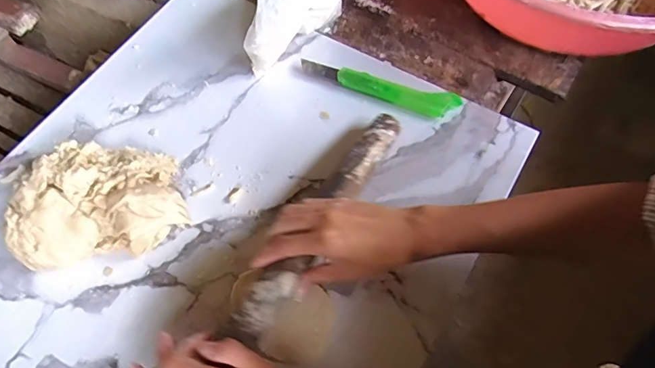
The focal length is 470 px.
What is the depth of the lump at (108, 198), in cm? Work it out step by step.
Edge pixels: (3, 216), (190, 217)
Real span ≈ 18.8 cm
Apparent span = √((190 - 3)² + (217 - 216)²) = 187 px
Distance = focal length × real span / apparent span = 470 × 18.8 / 187 = 47.3 cm
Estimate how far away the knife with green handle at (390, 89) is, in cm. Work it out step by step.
Edge pixels: (301, 66), (462, 105)
Real span ≈ 19.4 cm
Apparent span = √((462 - 301)² + (105 - 66)²) = 166 px
Distance = focal length × real span / apparent span = 470 × 19.4 / 166 = 54.9 cm
